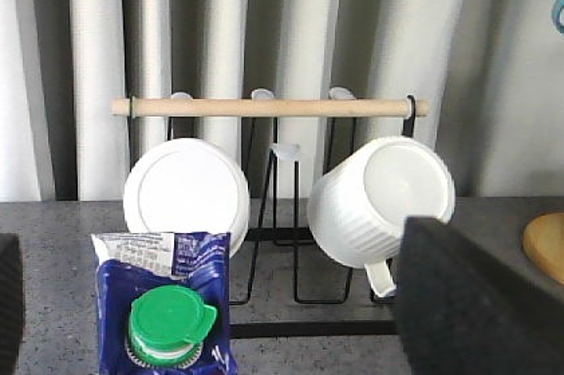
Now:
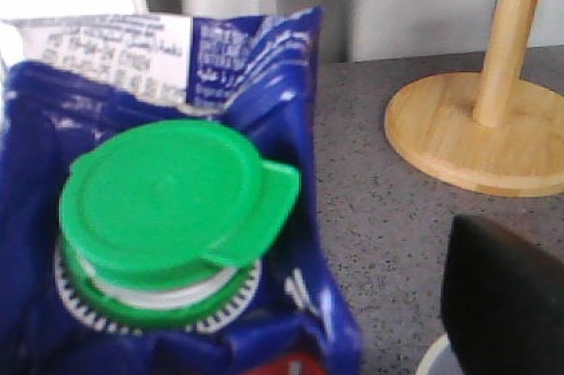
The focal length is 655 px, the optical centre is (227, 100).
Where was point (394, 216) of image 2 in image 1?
hidden
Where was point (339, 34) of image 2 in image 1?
[470, 175]
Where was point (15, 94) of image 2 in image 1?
moved
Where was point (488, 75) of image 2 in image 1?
out of view
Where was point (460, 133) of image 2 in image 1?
out of view
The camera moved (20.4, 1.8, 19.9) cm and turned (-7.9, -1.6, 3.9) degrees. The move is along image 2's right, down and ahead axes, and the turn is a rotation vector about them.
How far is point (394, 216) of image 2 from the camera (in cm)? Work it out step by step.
In image 1: hidden, so can't triangulate
Estimated depth ≈ 37.1 cm
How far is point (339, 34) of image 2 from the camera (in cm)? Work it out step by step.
In image 1: (470, 175)
Lens distortion: small
Without the rotation = (470, 175) rotated by (7.9, 1.6, -3.9) degrees = (491, 67)
Disparity in x = 491 - 339 = 152 px
Pixels from centre = 491 - 227 = 264 px
Depth = (focal length · move right - pixels from centre · move ahead) / disparity = (655 · 20.4 - 264 · 19.9) / 152 = (13362 - 5253.6) / 152 = 8108.4 / 152 = 53.3 cm
